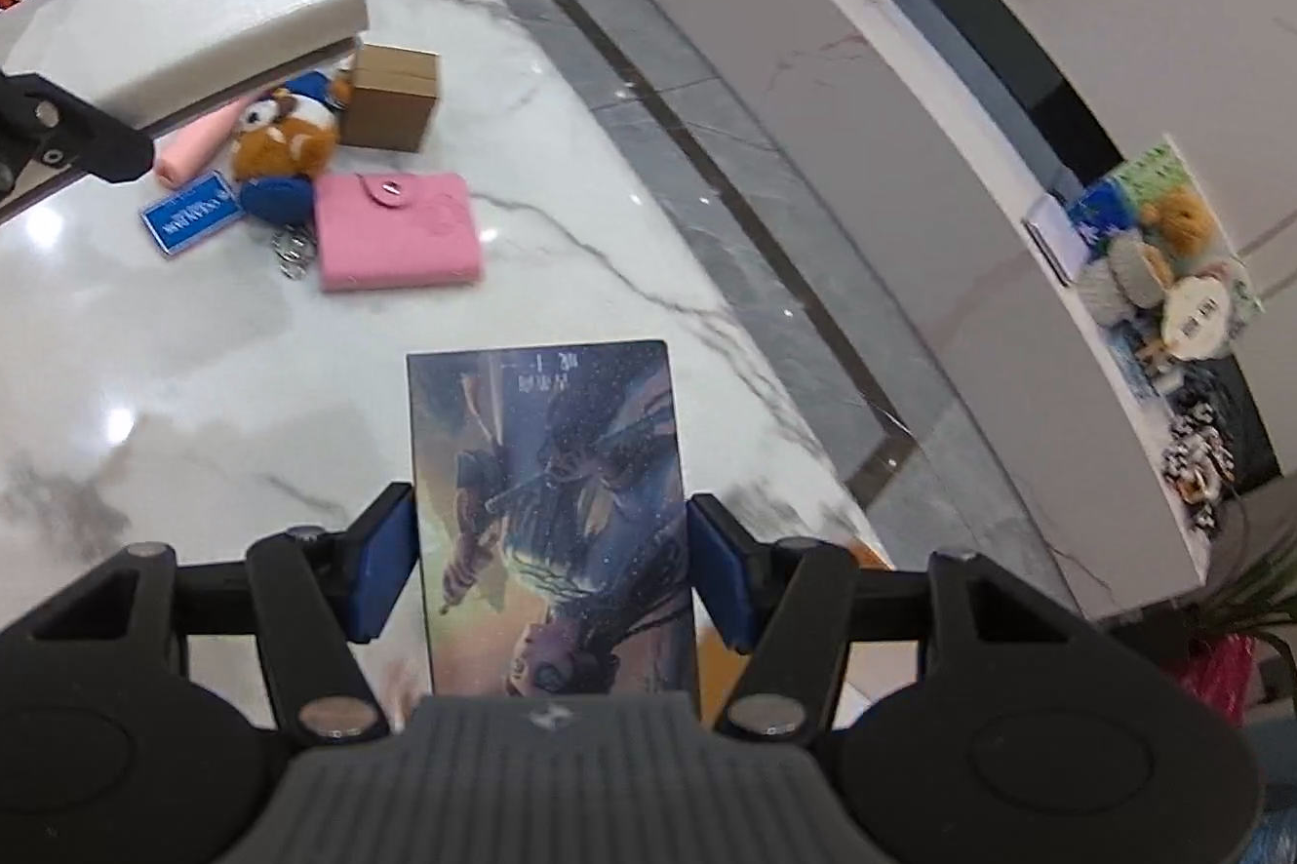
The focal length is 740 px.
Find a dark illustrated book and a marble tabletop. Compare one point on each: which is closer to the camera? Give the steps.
Dark illustrated book: at (558, 513), depth ≈ 12.7 cm
Marble tabletop: at (78, 408), depth ≈ 32.8 cm
Compare the depths: 12.7 < 32.8
Closer to the camera: dark illustrated book
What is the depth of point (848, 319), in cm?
120.6
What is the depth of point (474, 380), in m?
0.14
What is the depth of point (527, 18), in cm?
123.8
